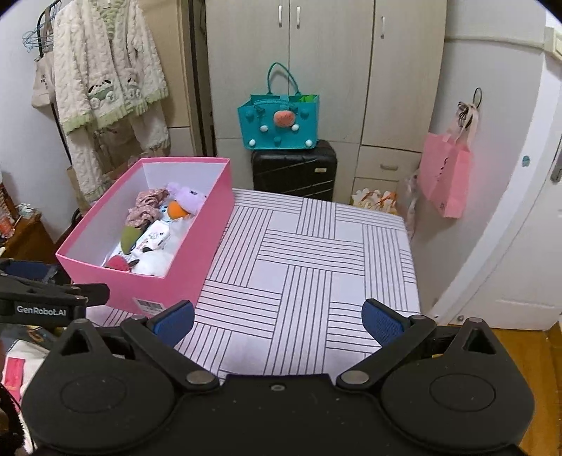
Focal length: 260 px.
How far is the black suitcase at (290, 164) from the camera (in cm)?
104.0
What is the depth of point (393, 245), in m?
0.449
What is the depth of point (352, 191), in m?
1.318
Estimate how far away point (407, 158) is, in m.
1.146
